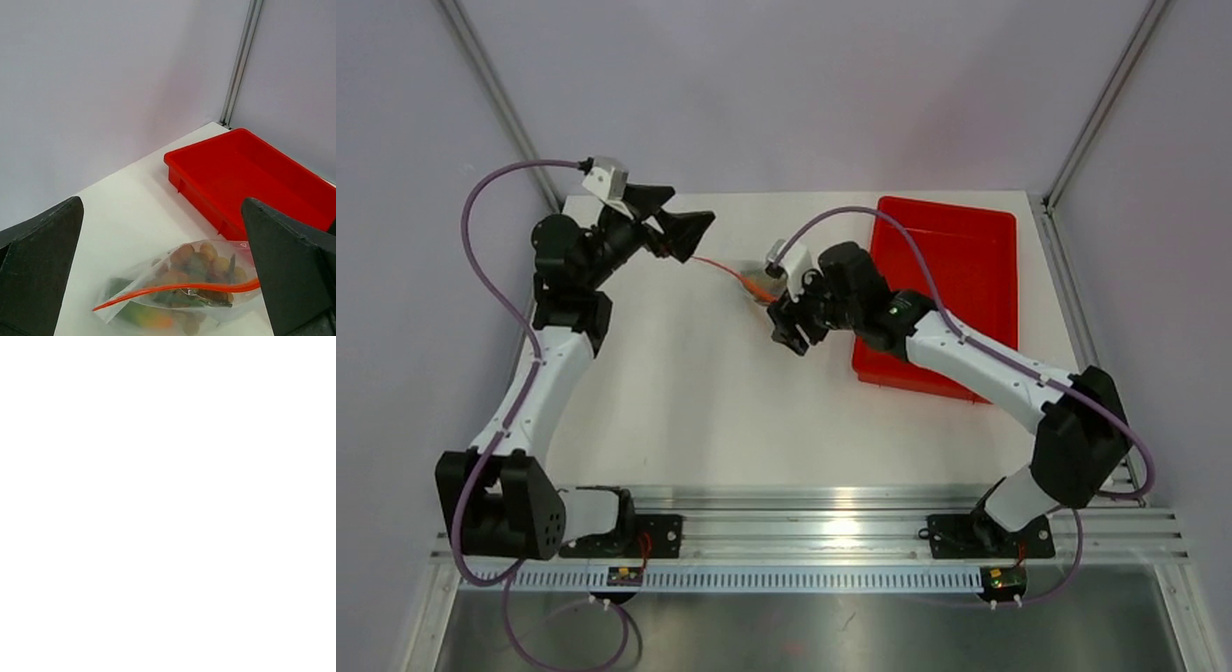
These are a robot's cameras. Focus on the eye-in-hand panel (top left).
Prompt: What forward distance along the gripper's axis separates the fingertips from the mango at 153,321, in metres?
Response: Roughly 0.016 m

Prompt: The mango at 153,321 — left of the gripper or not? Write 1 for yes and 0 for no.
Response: 1

